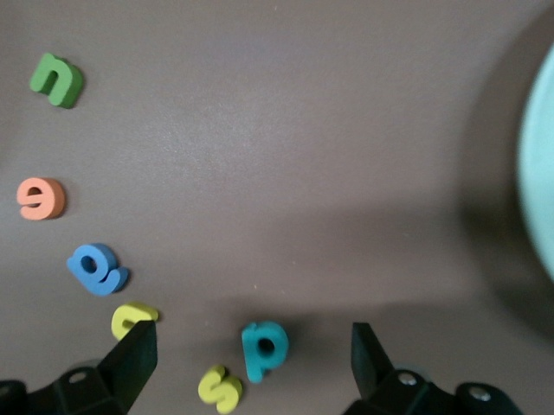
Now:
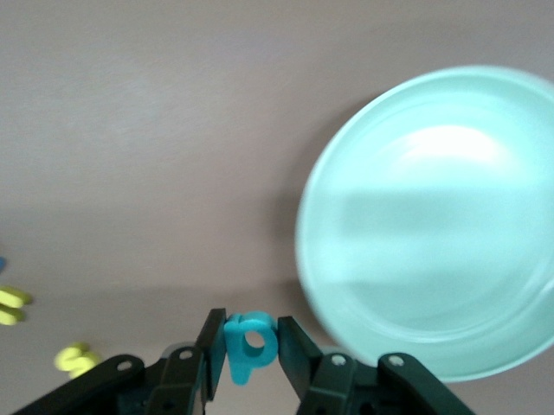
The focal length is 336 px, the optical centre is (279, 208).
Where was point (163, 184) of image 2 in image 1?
[309, 152]
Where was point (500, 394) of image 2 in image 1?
out of view
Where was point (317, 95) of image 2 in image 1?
out of view
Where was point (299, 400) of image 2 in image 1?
on the gripper
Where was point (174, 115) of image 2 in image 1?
[314, 64]
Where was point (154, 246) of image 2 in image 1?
[305, 233]
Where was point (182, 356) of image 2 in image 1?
on the gripper
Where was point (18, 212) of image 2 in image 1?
[144, 212]
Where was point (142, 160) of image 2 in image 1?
[280, 126]
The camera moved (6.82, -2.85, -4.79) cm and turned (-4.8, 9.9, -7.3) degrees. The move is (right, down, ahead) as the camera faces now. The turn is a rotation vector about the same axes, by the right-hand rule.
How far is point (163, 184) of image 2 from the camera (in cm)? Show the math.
In image 1: (309, 152)
Lens distortion: small
With the camera's turn undone = (309, 152) rotated by (4.8, -9.9, 7.3) degrees = (260, 123)
Shift in x = 260 - 163 = 97 px
Pixels from centre = 260 - 279 = -19 px
Depth = (focal length * move right - pixels from centre * move ahead) / shift = (336 * 6.82 - (-19) * (-4.79)) / 97 = (2291.52 - 91.01) / 97 = 2200.51 / 97 = 22.7 cm
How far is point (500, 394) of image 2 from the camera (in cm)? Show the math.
In image 1: out of view, so can't triangulate
Depth by eye: about 25.0 cm
